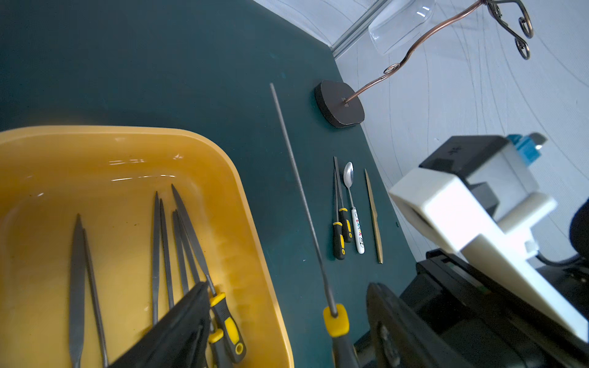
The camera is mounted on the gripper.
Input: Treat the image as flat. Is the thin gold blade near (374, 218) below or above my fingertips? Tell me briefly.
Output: The thin gold blade near (374, 218) appears above the fingertips in the image.
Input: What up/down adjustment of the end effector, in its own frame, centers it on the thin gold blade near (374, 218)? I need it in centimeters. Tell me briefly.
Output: Shift 20.8 centimeters down.
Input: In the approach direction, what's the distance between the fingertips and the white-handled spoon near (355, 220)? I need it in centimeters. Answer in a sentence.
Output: The gripper's remaining advance to be level with the white-handled spoon near (355, 220) is 27.4 centimeters.
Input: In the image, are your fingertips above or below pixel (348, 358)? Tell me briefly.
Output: In the image, the fingertips are above pixel (348, 358).
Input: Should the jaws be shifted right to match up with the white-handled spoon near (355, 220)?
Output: yes
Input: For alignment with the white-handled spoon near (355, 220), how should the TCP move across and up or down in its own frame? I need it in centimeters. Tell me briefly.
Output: Shift 12.7 centimeters right and 17.1 centimeters down.
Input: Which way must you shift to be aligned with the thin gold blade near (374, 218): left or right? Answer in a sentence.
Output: For alignment with the thin gold blade near (374, 218), the direction of travel is right.
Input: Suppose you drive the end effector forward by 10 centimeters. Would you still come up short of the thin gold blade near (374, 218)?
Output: yes
